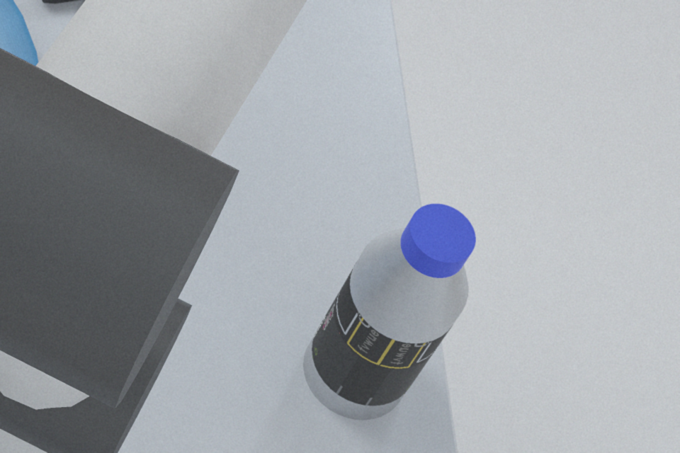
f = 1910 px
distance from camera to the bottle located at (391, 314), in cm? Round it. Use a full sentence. The range from the camera to the bottle located at (391, 314) is 84 cm.
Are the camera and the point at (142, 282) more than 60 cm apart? nope
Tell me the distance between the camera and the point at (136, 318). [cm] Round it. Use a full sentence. The range from the camera to the point at (136, 318) is 46 cm.
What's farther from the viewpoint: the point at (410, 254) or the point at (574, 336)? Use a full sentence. Of the point at (410, 254) and the point at (574, 336), the one farther from the camera is the point at (574, 336).
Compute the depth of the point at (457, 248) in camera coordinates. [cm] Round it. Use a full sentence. From where the picture was taken, the point at (457, 248) is about 82 cm away.
